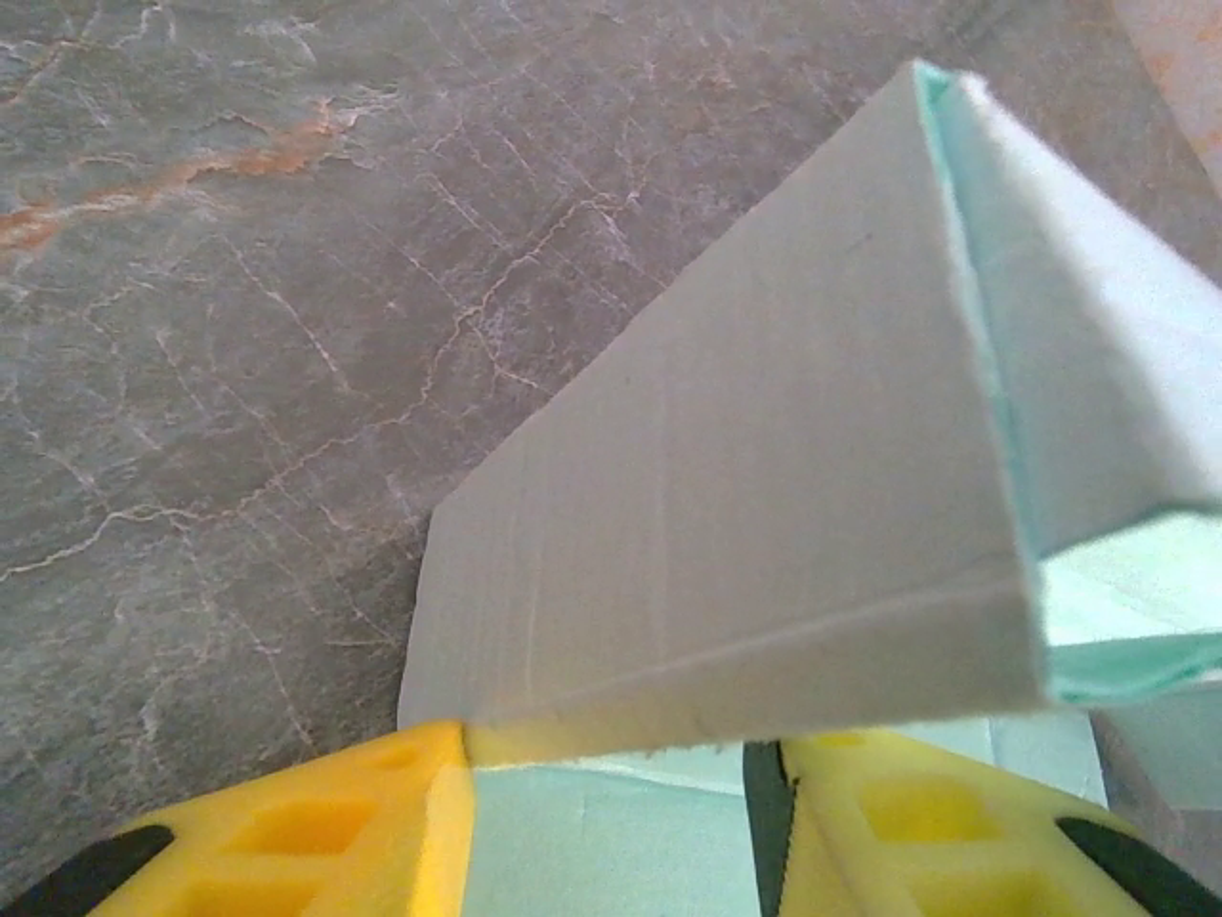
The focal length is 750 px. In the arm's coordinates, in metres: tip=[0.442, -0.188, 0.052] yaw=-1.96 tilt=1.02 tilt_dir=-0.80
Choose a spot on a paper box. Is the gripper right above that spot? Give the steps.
Paper box: pixel (936, 373)
Spot straight below the gripper: (492, 755)
Offset right in the picture ≈ -0.012 m, ignoring height (the point only appears right of the landing spot because of the viewpoint)
Offset up in the picture ≈ 0.018 m
Picture right, in the arm's axes = (cos(yaw), sin(yaw)) = (cos(-1.96), sin(-1.96)) = (-0.379, -0.925)
Picture up, in the arm's axes = (-sin(yaw), cos(yaw)) = (0.925, -0.379)
Move = offset right × picture right + offset up × picture up = -0.012 × (-0.379, -0.925) + 0.018 × (0.925, -0.379) = (0.021, 0.004) m
Goal = tip + move = (0.442, -0.188) + (0.021, 0.004) = (0.463, -0.184) m
Length of the move = √(0.021² + 0.004²) = 0.021 m
Lined up (within 0.02 m)? 0.021 ≥ 0.02, so no
